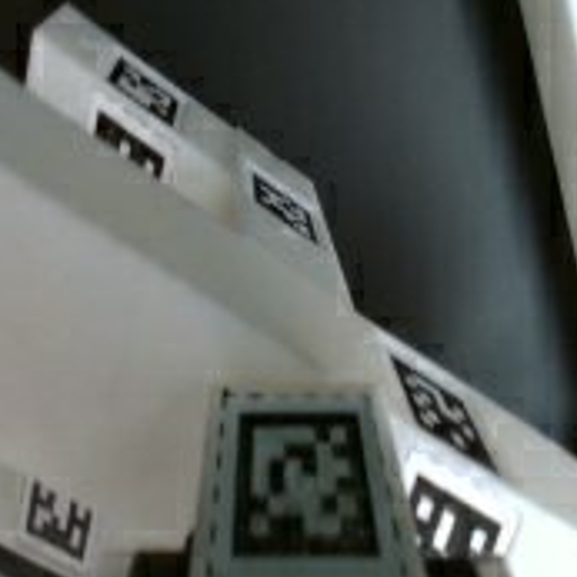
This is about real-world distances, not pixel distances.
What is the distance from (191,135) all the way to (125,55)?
3.1 cm

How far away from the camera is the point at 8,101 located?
0.352 feet

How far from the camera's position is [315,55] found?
0.609ft

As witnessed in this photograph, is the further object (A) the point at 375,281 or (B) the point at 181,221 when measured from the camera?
(A) the point at 375,281

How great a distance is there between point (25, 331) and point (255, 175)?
0.263ft

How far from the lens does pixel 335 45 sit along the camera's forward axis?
0.609 ft

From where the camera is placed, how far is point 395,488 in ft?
0.255

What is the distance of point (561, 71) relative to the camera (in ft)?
0.565

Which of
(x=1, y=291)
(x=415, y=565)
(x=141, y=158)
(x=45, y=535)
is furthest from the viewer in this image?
(x=45, y=535)

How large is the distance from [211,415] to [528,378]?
0.167 metres

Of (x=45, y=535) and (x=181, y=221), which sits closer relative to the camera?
(x=181, y=221)

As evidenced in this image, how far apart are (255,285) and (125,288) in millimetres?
28

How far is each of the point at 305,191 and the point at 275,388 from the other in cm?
8.8

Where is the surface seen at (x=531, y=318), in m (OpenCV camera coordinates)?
(0.095, 0.007, 0.213)

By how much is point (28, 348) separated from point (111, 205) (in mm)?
22

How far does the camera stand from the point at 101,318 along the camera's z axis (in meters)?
0.098

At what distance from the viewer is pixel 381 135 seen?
0.194 metres

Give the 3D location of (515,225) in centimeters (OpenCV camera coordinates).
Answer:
(8.6, -1.3, 20.5)

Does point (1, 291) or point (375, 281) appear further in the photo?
point (375, 281)

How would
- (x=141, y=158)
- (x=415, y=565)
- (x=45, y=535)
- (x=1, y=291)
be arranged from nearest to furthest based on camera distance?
(x=415, y=565)
(x=1, y=291)
(x=141, y=158)
(x=45, y=535)

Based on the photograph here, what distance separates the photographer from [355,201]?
0.198m

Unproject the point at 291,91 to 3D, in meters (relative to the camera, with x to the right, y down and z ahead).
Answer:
(0.001, -0.039, 0.188)

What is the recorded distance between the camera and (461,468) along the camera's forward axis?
0.103 metres
